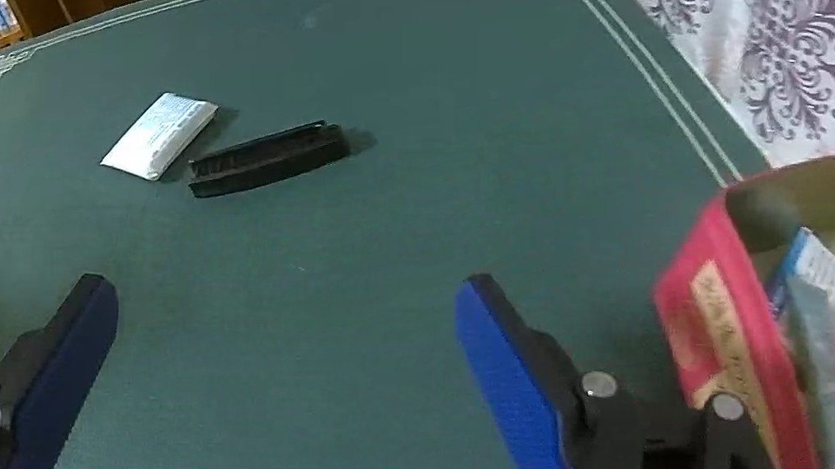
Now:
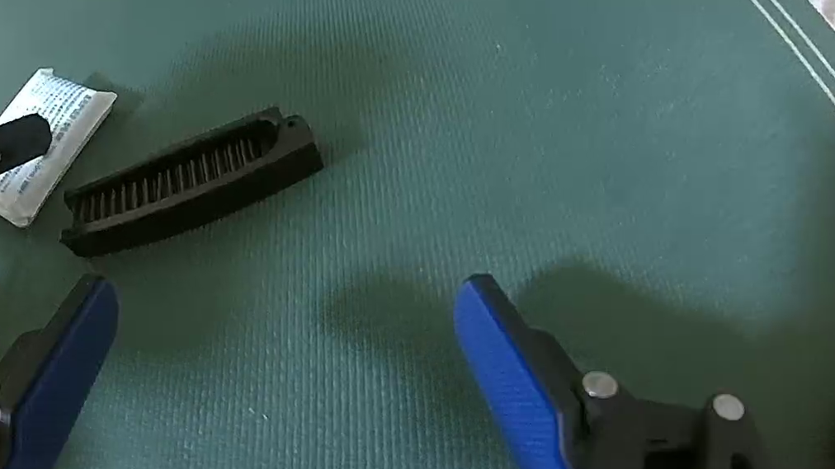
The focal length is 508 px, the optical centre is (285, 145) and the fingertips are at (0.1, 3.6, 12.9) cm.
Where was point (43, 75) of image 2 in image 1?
[168, 95]
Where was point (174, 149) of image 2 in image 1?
[261, 137]
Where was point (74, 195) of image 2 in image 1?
[194, 161]
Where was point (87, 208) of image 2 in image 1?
[203, 167]
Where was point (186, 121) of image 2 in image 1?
[264, 127]
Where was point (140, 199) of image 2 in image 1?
[236, 164]
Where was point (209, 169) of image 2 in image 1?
[279, 150]
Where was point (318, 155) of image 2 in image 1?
[346, 147]
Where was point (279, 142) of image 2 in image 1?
[322, 138]
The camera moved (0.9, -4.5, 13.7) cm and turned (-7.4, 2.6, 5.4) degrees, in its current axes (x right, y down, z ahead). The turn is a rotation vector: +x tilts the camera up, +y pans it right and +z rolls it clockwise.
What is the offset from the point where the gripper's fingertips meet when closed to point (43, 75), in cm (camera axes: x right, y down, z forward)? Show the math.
In image 1: (168, 95)
Lens distortion: too large to triangulate
Depth ≈ 24.3 cm
Right of the camera ≈ -12.7 cm
Down from the camera ≈ -3.7 cm
From the fingertips = (right, down, depth) - fingertips = (-12.7, -3.7, 24.3) - (0.1, 3.6, 12.9) = (-12.8, -7.3, 11.4) cm
Is that point where the fingertips would close? no
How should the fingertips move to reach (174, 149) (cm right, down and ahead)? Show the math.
In image 1: (261, 137)
Lens distortion: small
With the camera's turn undone = (261, 137) rotated by (7.4, -2.6, -5.4) degrees = (234, 74)
Parallax in y = 74 - 149 = -75 px
Pixels from centre = 74 - 145 = -71 px
Depth = (focal length * move down - pixels from centre * move ahead) / parallax = (508 * (-4.5) - (-71) * 13.7) / (-75) = (-2286 - (-972.7)) / (-75) = -1313.3 / (-75) = 17.5 cm
Right of the camera = (x - centre x) * depth / focal length = (174 - 285) * 17.5 / 508 = -3.8 cm
Down from the camera = (y - centre y) * depth / focal length = (149 - 145) * 17.5 / 508 = 0.1 cm
From the fingertips = (right, down, depth) - fingertips = (-3.8, 0.1, 17.5) - (0.1, 3.6, 12.9) = (-3.9, -3.5, 4.6) cm
Is that point where the fingertips would close? no
